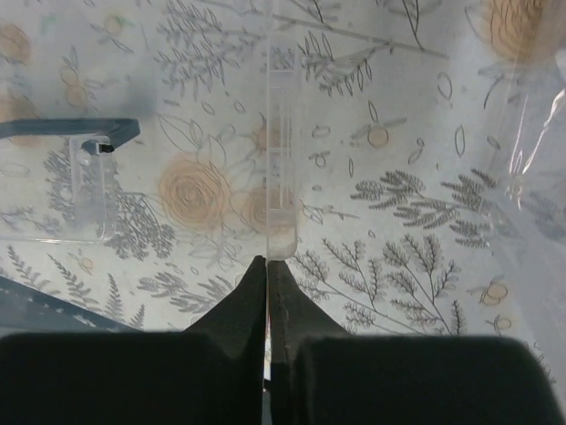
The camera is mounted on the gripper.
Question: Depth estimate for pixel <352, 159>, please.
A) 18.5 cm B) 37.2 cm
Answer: A

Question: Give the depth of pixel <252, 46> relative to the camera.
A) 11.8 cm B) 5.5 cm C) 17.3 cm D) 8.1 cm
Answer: C

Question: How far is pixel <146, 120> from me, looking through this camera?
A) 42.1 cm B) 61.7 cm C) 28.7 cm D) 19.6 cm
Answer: D

